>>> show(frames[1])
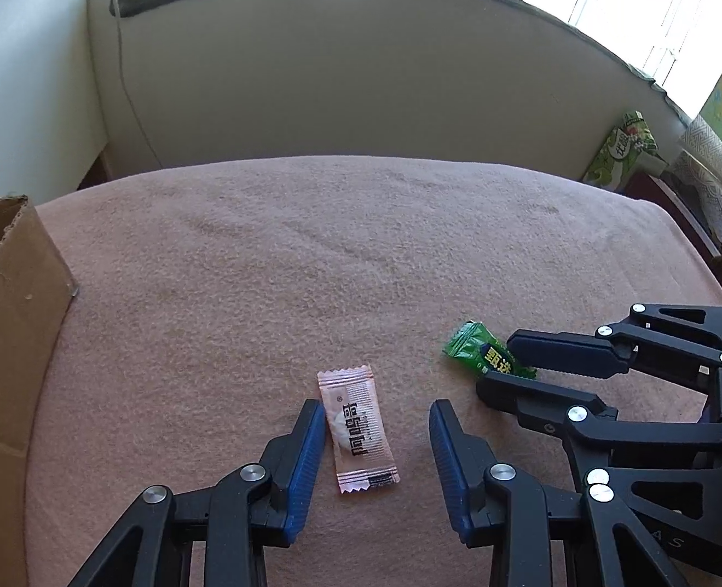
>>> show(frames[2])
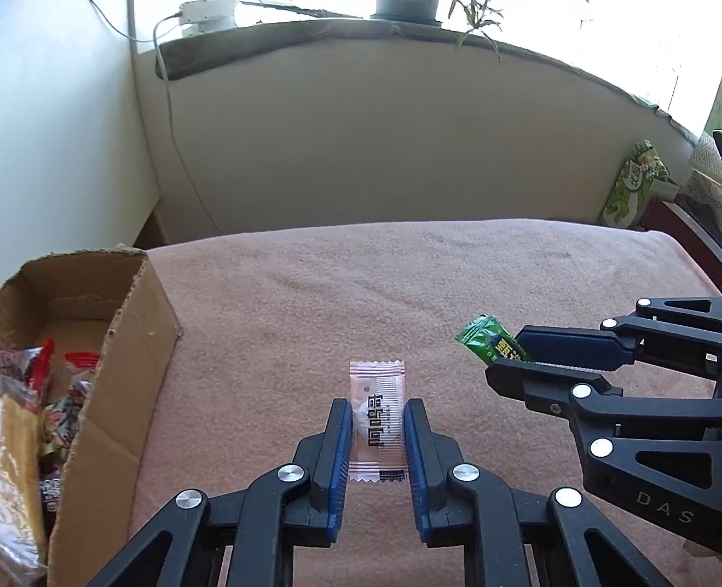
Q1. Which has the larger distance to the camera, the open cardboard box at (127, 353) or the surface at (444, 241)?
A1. The surface at (444, 241)

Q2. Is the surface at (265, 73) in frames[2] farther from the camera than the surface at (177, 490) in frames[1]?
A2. Yep

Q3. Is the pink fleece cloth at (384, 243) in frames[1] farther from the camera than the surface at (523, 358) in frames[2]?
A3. Yep

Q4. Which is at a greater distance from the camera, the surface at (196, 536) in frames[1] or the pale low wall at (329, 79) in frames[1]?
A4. The pale low wall at (329, 79) in frames[1]

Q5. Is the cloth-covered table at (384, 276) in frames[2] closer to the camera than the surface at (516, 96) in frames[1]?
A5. Yep

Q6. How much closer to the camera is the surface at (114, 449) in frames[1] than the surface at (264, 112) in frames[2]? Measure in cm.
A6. 42.8 cm

